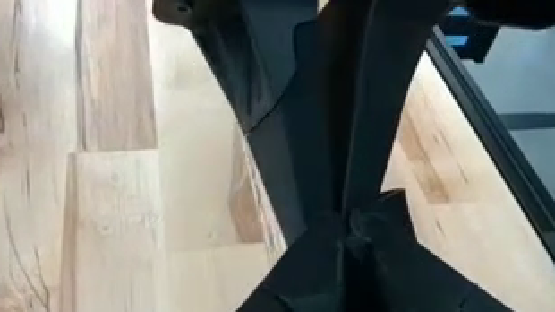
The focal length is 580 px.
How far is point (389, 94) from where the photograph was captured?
12.4 cm

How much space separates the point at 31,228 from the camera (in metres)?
0.258

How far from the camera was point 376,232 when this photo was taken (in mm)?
96

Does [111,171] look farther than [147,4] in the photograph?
No

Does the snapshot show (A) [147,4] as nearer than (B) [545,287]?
No

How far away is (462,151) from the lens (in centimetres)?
32.9

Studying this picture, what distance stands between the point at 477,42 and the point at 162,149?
509 mm

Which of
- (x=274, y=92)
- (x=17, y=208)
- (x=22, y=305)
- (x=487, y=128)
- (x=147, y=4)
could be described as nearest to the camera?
(x=274, y=92)

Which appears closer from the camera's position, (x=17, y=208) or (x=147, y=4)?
(x=17, y=208)

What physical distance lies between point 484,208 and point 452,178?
2.4 cm

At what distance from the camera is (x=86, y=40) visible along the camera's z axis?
0.357 m

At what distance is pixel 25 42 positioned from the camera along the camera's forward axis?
348 millimetres

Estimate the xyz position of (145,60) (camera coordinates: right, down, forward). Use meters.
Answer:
(-0.079, -0.058, 0.351)

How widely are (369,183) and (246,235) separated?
15.4 centimetres

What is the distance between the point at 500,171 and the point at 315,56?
23.3 centimetres

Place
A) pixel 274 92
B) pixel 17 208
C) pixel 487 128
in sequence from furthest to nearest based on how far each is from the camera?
pixel 487 128 → pixel 17 208 → pixel 274 92

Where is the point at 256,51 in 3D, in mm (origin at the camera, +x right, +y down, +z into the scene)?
(-4, -21, 118)

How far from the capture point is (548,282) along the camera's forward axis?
271 millimetres

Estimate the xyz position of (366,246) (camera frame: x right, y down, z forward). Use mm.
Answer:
(14, 14, 91)

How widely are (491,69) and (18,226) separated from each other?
1.875 m

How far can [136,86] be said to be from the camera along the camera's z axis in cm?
33.3

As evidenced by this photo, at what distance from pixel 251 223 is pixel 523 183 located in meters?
0.154

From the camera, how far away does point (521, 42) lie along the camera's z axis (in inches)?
81.13
